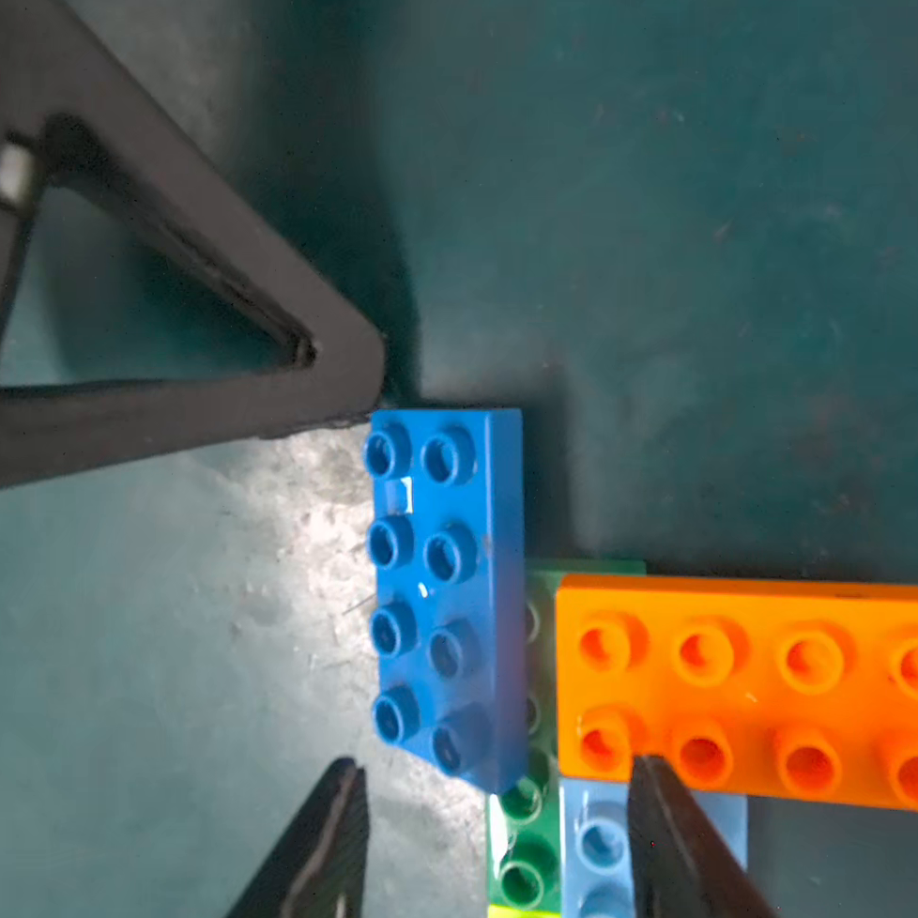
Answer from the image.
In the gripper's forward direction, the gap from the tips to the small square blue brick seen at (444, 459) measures 4.3 cm.
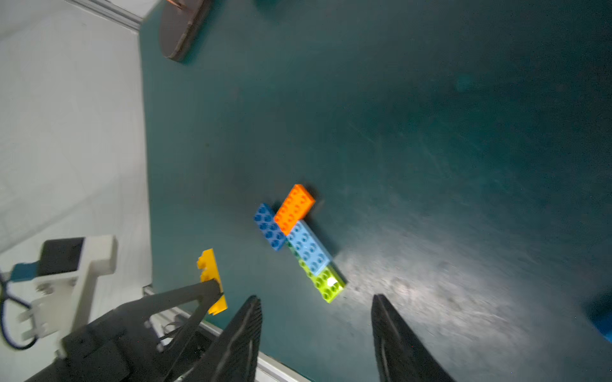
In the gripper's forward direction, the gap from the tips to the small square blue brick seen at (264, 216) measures 21.0 cm.
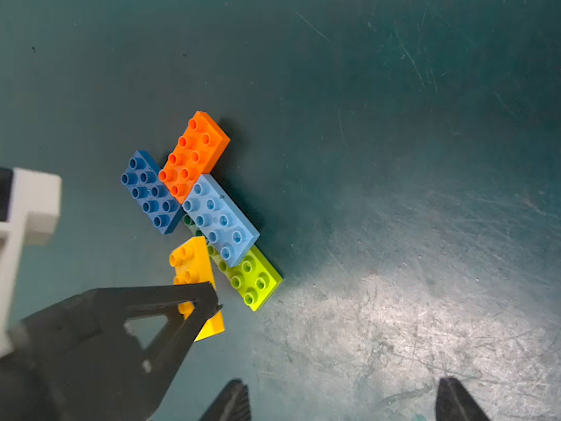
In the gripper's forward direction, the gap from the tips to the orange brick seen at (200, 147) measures 20.2 cm.
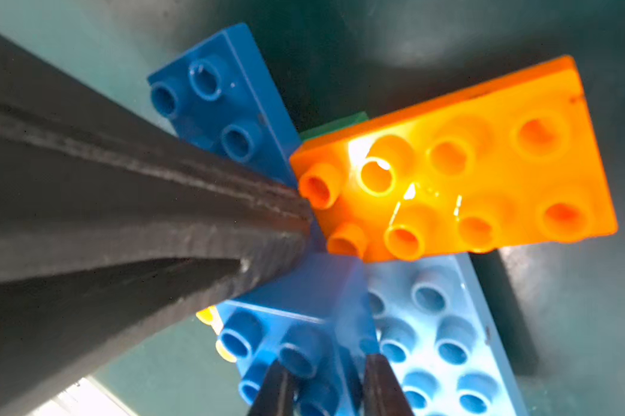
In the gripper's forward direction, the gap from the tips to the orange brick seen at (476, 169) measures 1.3 cm.
